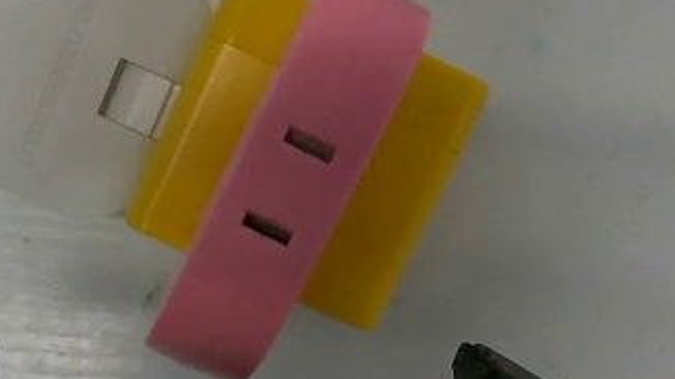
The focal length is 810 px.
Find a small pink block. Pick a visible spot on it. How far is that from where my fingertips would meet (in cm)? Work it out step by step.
Where the fingertips would meet: at (221, 358), depth ~ 14.9 cm
Small pink block: at (319, 123), depth ~ 10.9 cm
Ahead = object depth - fingertip depth = 10.9 - 14.9 = -4.0 cm
Right of the fingertips ~ 1.5 cm
Down from the fingertips ~ -3.6 cm
Straight-line distance = sqrt(ahead**2 + right**2 + down**2) = sqrt((-4.0)**2 + 1.5**2 + (-3.6)**2) = 5.6 cm
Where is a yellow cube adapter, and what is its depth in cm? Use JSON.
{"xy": [259, 13], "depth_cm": 16.1}
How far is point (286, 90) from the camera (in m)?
0.11
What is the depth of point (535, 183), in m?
0.23
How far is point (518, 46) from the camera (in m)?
0.22
